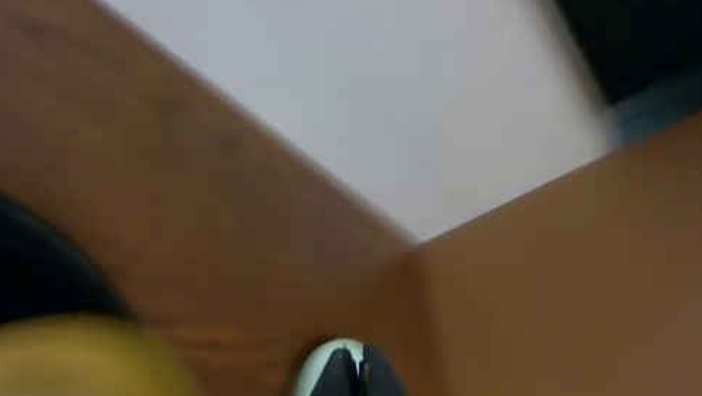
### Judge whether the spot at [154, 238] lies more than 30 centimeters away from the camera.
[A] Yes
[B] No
A

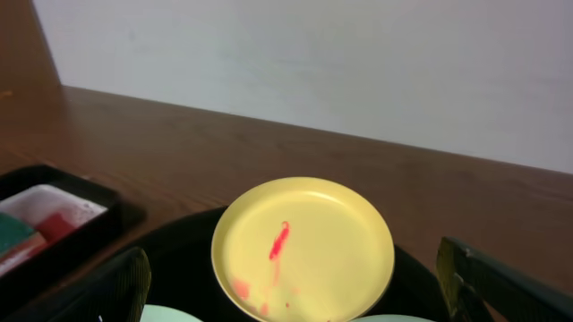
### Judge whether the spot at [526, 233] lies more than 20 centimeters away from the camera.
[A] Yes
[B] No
A

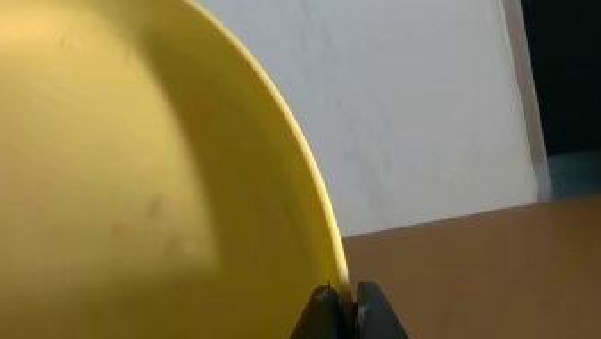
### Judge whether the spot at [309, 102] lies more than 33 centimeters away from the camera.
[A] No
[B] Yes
B

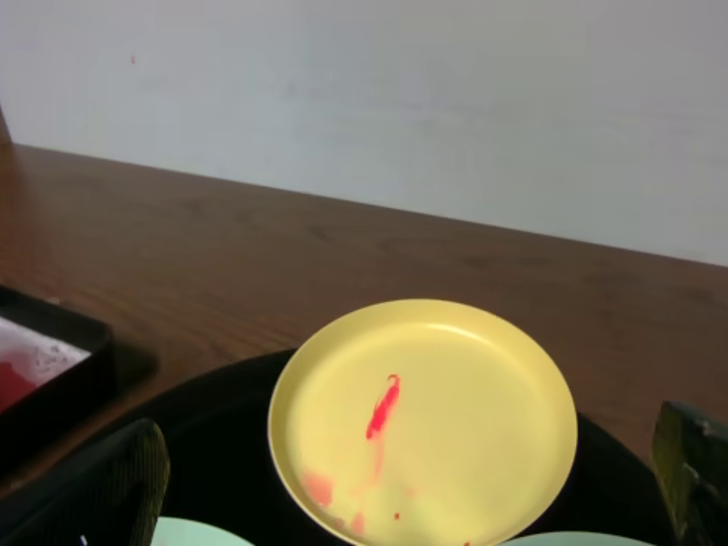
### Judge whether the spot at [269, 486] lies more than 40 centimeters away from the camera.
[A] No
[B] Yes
A

